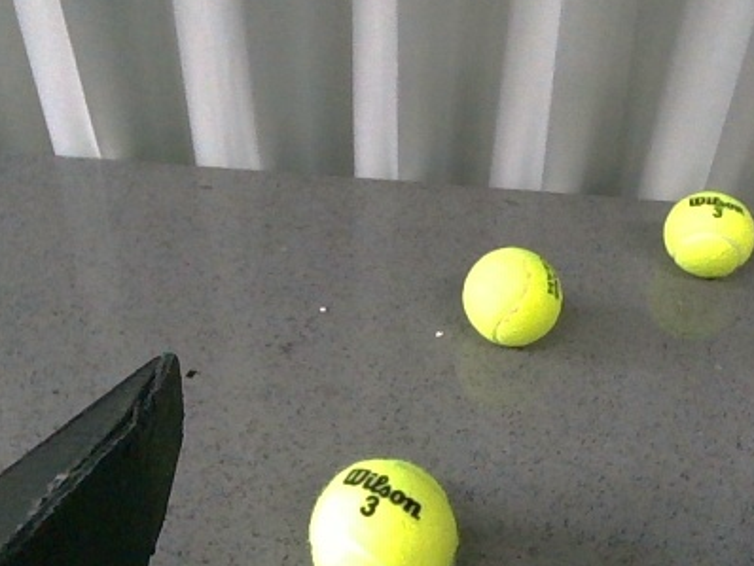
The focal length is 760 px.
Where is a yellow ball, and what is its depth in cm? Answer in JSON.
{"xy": [381, 534], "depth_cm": 32.0}
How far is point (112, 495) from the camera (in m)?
0.080
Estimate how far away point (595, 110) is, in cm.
66.9
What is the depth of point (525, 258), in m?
0.504
